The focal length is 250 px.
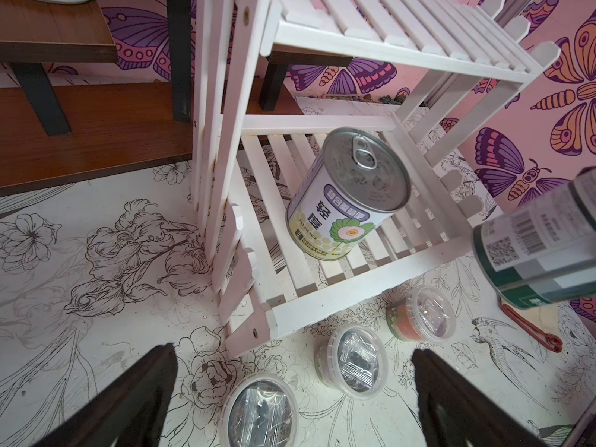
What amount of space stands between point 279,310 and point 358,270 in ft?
0.303

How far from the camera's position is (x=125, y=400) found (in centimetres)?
7.0

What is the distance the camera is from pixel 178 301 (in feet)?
0.955

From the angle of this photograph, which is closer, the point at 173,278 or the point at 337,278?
the point at 337,278

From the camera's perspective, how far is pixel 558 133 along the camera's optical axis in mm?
575

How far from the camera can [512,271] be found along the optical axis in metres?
0.194

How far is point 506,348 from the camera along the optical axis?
0.437 metres

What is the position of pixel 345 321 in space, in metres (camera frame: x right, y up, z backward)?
(0.066, -0.128, -0.356)

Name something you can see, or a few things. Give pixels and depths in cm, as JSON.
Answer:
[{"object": "green can", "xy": [536, 247], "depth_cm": 17.9}]

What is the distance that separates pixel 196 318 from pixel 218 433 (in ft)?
0.352

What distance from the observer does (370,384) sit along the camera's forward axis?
0.267 m

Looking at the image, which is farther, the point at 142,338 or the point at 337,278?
the point at 142,338

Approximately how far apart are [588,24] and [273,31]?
78.6 cm

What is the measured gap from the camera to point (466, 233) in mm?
307

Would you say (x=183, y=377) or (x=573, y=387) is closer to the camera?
(x=183, y=377)

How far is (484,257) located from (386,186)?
0.107 m

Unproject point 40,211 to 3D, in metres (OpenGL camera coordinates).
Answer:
(-0.293, 0.013, -0.281)

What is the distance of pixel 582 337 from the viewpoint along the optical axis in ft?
1.717
